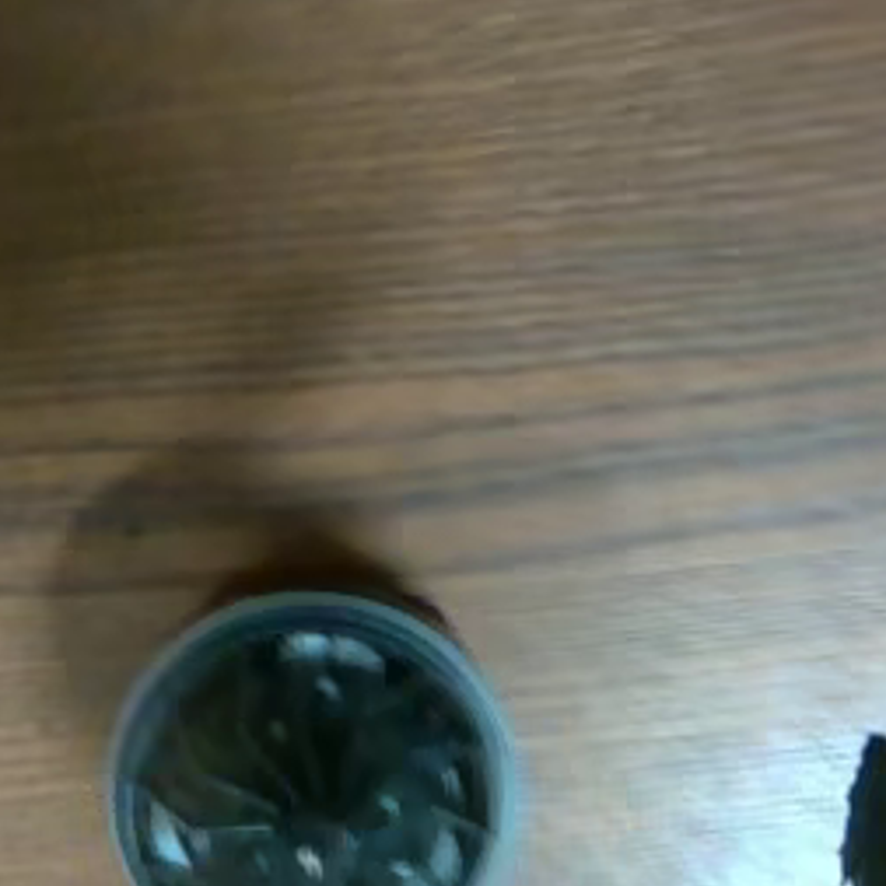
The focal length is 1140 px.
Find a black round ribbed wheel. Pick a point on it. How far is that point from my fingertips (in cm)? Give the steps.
Where the fingertips would meet: at (278, 808), depth ~ 9.5 cm
Black round ribbed wheel: at (309, 751), depth ~ 14.2 cm
Forward = object depth - fingertip depth = 14.2 - 9.5 = 4.7 cm
Right of the fingertips ~ 0.4 cm
Down from the fingertips ~ 1.0 cm
Distance = sqrt(forward**2 + right**2 + down**2) = sqrt(4.7**2 + 0.4**2 + 1.0**2) = 4.8 cm
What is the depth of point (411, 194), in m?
0.16
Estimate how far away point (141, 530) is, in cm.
16.6
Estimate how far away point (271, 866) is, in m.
0.14
